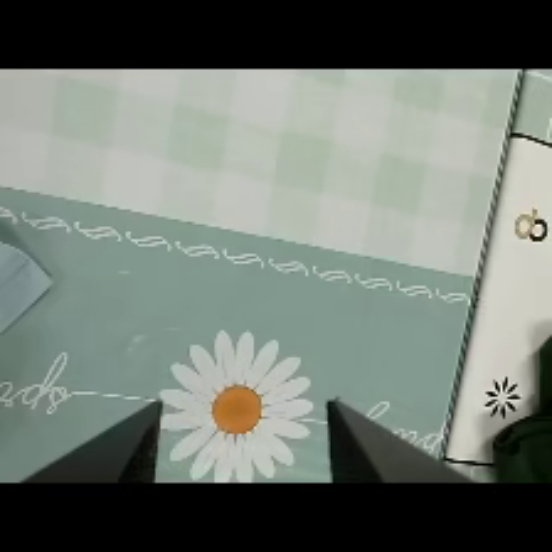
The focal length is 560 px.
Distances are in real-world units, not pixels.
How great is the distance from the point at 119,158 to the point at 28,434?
0.21 metres

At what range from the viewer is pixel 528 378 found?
18.61 inches

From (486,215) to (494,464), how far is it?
0.21m

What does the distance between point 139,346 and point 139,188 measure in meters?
0.11

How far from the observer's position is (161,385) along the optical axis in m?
0.42

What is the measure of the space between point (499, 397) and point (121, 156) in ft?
1.17

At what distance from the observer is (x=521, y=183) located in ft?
1.52

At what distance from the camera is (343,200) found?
43.9 cm

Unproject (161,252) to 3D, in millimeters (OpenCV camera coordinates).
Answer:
(-57, -41, 413)

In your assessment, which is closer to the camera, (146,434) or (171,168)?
(146,434)

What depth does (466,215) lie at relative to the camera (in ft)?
1.51

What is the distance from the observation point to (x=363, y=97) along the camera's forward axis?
1.423 feet

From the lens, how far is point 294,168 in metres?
0.43

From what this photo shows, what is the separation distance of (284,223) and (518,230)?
19.7cm

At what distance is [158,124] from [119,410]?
0.686 ft

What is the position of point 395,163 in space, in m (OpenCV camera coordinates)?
(0.122, -0.114, 0.445)

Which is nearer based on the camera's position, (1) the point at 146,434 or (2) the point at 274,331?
(1) the point at 146,434

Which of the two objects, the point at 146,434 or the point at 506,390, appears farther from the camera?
the point at 506,390

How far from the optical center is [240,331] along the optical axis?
0.43 meters

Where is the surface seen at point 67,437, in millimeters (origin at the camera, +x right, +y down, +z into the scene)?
(-125, 94, 410)

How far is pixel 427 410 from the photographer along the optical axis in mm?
468
